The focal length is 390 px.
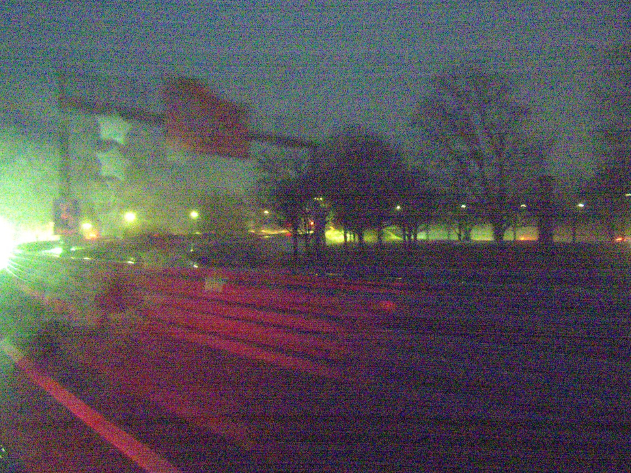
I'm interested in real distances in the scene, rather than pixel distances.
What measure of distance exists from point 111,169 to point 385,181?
18301 millimetres

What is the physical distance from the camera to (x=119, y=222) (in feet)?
45.3

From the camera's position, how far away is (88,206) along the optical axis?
526 inches

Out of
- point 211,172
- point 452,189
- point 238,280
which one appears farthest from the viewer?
point 452,189

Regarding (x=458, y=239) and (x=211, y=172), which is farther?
(x=458, y=239)

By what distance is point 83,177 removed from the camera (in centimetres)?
1320

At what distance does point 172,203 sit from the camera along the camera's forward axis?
16151mm

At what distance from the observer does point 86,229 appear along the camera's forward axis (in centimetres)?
1329

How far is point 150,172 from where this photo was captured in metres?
15.7

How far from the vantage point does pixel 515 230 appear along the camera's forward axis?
26819 mm

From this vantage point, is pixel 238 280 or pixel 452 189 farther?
pixel 452 189

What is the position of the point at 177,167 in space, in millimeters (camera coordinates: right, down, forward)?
(-5718, -2778, 15929)

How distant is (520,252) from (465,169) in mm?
19836

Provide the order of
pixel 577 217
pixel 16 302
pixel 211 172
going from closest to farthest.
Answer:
pixel 16 302 → pixel 211 172 → pixel 577 217

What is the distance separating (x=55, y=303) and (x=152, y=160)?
8.23m

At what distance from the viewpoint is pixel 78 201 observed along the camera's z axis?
13.3m

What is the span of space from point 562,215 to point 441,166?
1140 centimetres

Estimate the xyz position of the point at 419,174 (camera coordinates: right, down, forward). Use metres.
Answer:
(6.79, -3.99, 26.16)

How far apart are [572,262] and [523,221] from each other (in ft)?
41.9

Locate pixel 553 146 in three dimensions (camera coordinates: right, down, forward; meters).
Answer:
(15.83, -5.86, 27.15)

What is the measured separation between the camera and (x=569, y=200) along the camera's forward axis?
27.7 metres

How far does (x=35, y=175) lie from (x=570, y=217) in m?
28.4

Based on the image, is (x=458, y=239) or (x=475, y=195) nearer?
(x=475, y=195)
